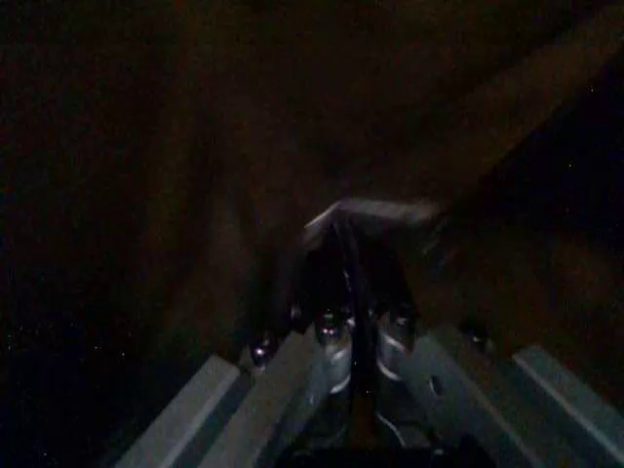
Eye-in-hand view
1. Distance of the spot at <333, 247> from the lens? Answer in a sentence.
Along the camera's viewing axis, the spot at <333, 247> is 11.9 centimeters out.
